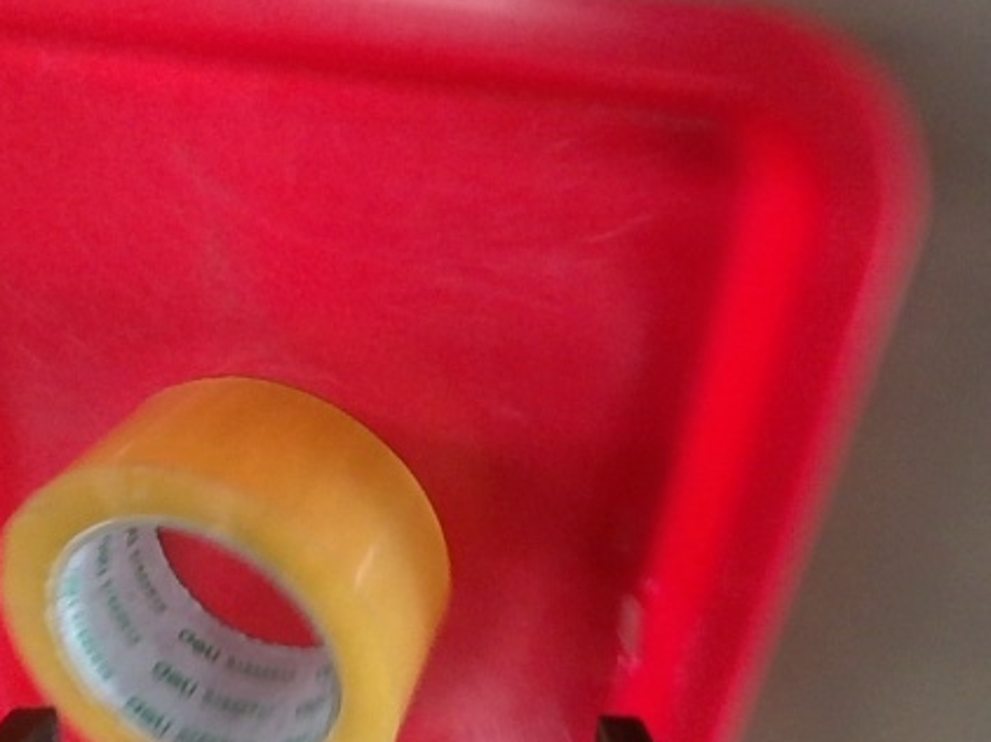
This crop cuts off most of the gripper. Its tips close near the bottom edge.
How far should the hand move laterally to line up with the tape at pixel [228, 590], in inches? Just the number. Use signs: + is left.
+1.6
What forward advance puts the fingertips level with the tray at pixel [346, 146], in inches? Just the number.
2.3
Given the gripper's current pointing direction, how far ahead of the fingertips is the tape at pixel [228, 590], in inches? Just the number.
4.7
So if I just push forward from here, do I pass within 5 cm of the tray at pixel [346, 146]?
No
